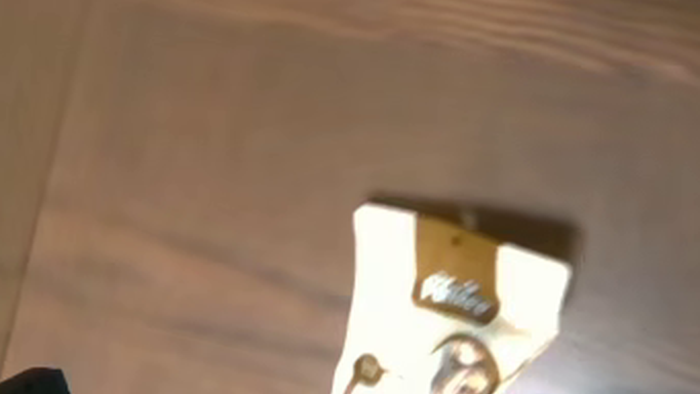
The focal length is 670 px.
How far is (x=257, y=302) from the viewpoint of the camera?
519mm

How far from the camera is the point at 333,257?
0.496 meters

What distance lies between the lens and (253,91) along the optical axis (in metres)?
0.533

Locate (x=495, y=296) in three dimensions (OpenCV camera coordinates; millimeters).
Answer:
(91, 62, 414)

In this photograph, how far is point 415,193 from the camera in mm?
475

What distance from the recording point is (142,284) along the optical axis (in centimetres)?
56.2

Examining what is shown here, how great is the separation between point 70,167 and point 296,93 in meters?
0.228

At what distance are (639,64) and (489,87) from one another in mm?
99

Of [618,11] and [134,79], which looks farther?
[134,79]

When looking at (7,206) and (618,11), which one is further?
(7,206)

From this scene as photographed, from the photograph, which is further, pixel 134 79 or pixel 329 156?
pixel 134 79

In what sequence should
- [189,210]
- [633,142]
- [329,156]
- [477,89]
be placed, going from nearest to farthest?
1. [633,142]
2. [477,89]
3. [329,156]
4. [189,210]

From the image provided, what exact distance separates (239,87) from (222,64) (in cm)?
2.6

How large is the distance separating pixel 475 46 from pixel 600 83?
0.090m

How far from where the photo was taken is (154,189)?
0.564 meters

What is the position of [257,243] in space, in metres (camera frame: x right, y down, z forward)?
(-0.070, 0.035, 0.522)

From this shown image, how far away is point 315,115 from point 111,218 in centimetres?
20.5

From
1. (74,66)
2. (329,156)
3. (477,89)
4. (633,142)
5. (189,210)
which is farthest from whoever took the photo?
(74,66)

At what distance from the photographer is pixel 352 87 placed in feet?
1.639

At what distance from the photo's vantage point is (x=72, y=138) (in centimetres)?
60.2

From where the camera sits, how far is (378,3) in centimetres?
49.5

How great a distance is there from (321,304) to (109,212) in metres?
0.212

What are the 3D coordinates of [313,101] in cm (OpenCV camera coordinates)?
(-2.8, -7.3, 51.1)
